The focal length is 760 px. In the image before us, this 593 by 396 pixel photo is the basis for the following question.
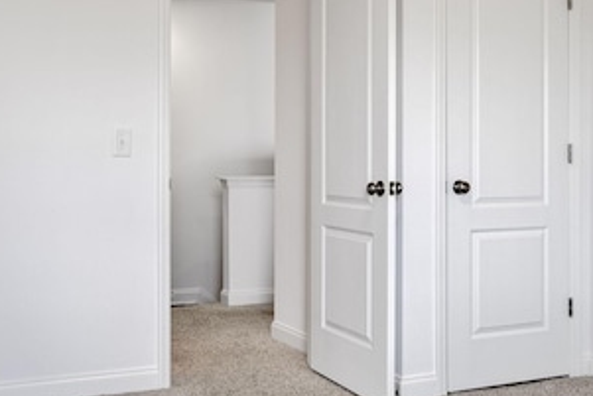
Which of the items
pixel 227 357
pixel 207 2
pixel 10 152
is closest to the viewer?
pixel 10 152

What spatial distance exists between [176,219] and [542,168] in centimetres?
315

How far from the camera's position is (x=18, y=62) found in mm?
3226

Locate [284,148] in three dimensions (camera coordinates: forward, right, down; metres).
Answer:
(4.31, -0.07, -0.28)

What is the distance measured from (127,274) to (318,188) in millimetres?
996

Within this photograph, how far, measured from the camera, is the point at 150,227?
11.4 feet

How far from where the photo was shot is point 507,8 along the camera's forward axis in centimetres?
351

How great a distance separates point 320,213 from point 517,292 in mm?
1001

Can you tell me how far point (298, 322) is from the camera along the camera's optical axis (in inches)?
168

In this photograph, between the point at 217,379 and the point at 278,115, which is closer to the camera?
the point at 217,379

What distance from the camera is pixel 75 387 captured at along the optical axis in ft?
11.0

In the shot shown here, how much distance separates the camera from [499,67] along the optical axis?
350 cm

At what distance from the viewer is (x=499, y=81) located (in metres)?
3.51

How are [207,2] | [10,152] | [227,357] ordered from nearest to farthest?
1. [10,152]
2. [227,357]
3. [207,2]

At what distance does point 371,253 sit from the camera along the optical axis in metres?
3.30

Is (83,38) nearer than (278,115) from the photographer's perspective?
Yes

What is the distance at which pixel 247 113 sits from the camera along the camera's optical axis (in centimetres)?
617

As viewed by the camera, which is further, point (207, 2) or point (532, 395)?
point (207, 2)

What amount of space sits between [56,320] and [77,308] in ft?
0.34

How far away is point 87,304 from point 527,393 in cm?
202

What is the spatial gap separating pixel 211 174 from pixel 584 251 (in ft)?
10.3

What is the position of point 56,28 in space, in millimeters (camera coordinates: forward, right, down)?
(3279, -1057, -746)

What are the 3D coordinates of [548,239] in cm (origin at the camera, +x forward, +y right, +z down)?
(367, 121, 20)
